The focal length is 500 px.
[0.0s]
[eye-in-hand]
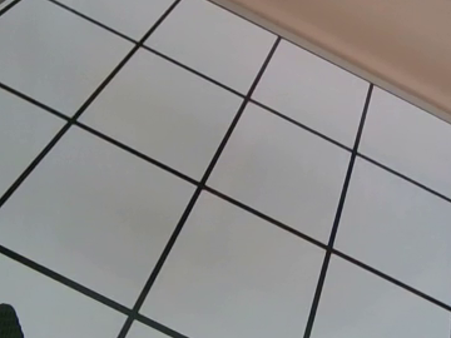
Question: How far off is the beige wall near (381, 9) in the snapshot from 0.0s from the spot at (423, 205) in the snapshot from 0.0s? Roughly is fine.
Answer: It comes to 19 cm.

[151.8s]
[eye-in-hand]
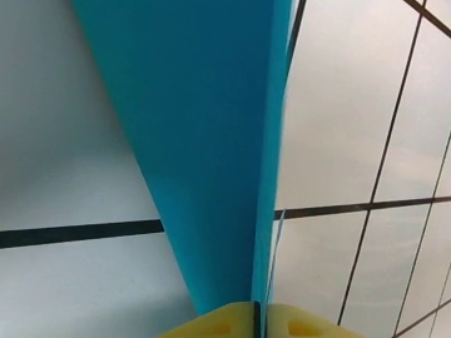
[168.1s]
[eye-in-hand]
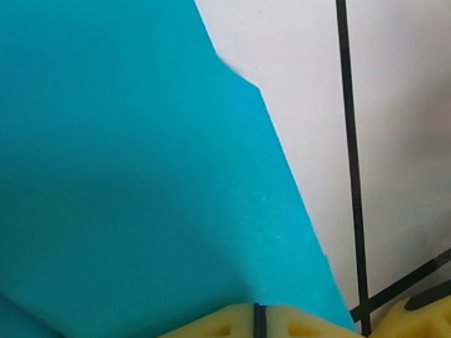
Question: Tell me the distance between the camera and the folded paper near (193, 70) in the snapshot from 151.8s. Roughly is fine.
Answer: Depth: 13 cm.

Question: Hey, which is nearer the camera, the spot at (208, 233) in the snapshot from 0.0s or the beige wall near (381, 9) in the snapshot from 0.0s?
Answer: Pretty sure it's the spot at (208, 233) in the snapshot from 0.0s.

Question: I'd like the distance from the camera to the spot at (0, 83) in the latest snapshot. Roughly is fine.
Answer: The depth is 7 cm.

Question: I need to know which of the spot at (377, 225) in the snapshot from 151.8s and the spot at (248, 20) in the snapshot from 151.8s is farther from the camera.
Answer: The spot at (377, 225) in the snapshot from 151.8s is the more distant one.

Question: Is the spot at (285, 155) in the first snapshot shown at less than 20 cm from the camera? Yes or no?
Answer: No.

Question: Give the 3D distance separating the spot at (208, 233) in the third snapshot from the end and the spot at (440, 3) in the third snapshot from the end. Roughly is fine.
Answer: Roughly 30 cm in a straight line.

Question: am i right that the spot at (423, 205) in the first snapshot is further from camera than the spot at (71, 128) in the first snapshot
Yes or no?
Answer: Yes.

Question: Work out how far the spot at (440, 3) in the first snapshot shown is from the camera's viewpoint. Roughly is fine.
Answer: I'd estimate 43 cm.

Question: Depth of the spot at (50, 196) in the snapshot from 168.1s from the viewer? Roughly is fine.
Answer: That's 7 cm.

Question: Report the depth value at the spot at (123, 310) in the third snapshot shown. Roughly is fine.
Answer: Estimated at 8 cm.

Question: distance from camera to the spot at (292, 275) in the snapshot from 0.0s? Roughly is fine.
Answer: The camera is 32 cm from the spot at (292, 275) in the snapshot from 0.0s.

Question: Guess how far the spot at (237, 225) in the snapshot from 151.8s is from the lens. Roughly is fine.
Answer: Its depth is about 15 cm.

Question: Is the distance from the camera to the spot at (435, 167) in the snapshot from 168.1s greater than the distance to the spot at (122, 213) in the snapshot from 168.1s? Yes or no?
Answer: Yes.

